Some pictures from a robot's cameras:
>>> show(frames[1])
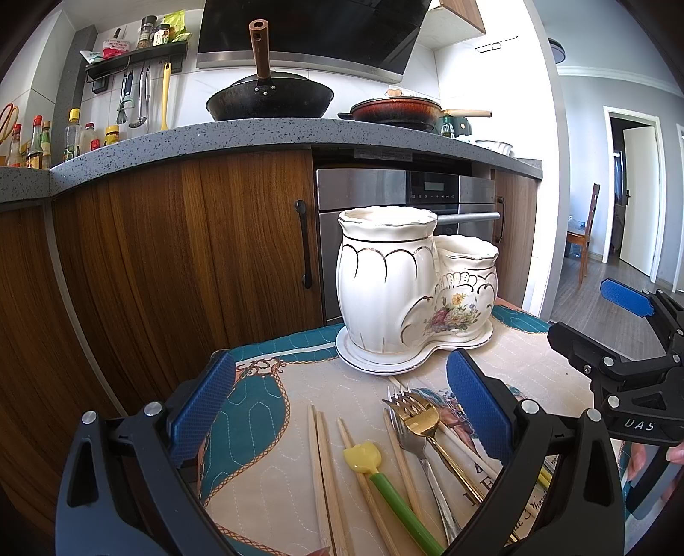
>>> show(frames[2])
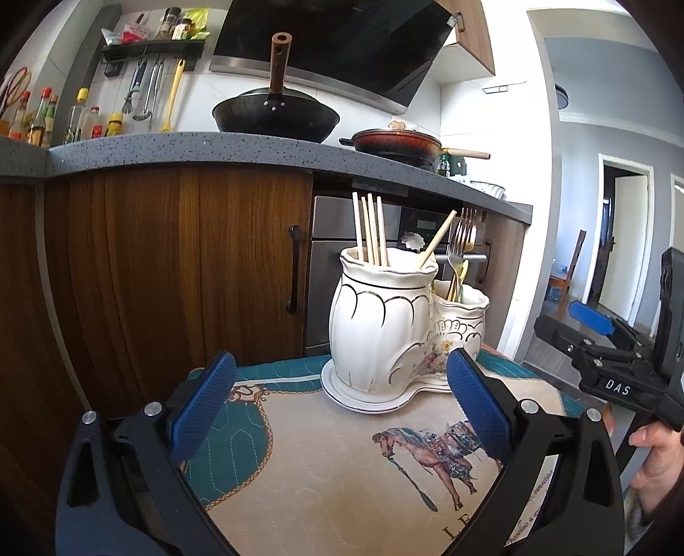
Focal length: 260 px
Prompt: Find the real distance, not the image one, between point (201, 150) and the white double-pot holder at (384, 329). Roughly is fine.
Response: 0.32 meters

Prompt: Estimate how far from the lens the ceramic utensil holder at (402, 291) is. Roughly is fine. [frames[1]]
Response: 0.20 meters

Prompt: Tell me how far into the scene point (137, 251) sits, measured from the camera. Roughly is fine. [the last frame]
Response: 0.30 meters

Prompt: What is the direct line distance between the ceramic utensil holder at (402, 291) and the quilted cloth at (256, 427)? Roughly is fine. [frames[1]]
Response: 0.16 meters

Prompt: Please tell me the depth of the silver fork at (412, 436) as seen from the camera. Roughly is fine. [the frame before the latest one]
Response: 0.16 meters

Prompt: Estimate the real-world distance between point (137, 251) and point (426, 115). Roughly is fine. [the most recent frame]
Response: 1.47 meters

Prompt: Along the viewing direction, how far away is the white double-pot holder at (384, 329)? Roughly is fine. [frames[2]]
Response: 0.20 meters

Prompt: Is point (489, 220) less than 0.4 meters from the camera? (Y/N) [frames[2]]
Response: N

